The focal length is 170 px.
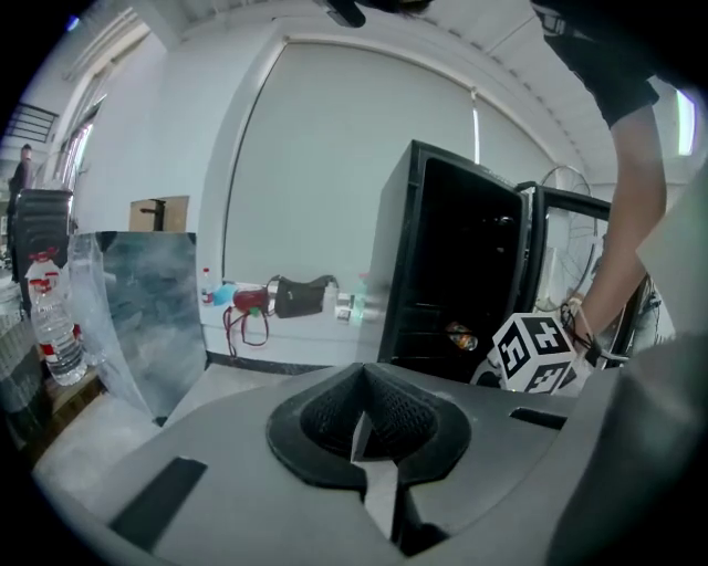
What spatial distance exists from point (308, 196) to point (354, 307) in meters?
0.758

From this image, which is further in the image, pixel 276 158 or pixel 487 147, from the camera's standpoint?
pixel 487 147

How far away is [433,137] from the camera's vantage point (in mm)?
931

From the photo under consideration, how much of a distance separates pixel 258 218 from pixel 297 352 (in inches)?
33.52

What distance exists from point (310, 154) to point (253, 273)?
2.755 ft

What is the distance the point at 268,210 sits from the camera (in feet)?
2.997

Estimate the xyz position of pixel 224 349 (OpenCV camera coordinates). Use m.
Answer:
(-0.814, 0.412, 0.816)

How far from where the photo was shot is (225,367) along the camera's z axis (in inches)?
32.57

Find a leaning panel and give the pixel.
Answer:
(149, 311)

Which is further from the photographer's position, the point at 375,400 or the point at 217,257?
the point at 217,257

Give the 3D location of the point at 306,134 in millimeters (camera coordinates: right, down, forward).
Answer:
(-325, -941, 832)

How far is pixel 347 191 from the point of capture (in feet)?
3.138

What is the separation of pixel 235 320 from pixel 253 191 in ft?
2.563

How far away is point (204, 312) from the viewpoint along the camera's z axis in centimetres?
75.8

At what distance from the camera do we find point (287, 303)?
861mm

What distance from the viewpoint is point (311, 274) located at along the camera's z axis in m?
1.038

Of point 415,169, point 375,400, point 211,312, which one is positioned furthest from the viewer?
point 211,312

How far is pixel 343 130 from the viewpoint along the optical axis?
0.856 meters

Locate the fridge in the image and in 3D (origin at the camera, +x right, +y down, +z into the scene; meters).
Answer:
[453, 266], at (0.380, -0.061, 0.617)
